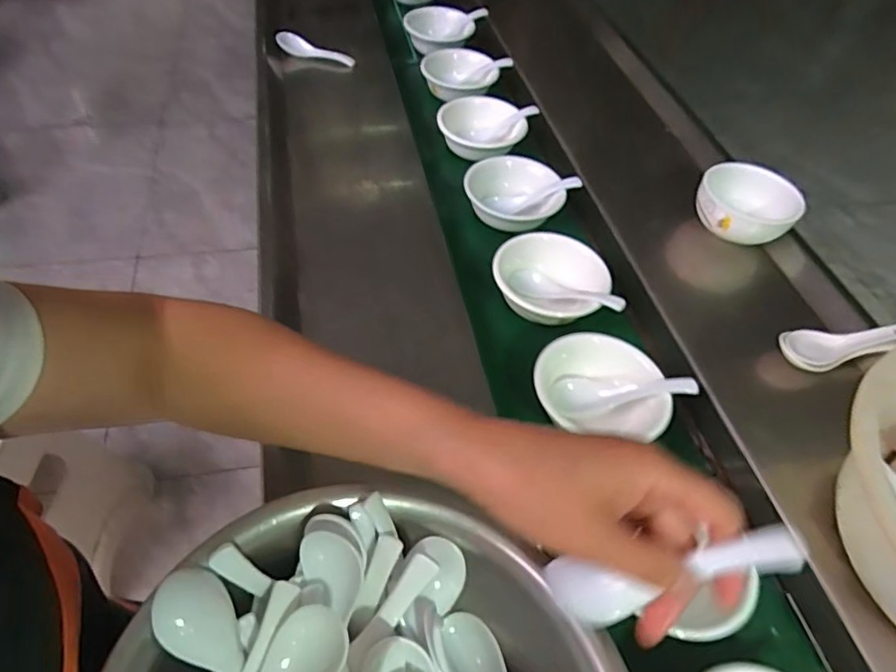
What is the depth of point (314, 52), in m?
0.87
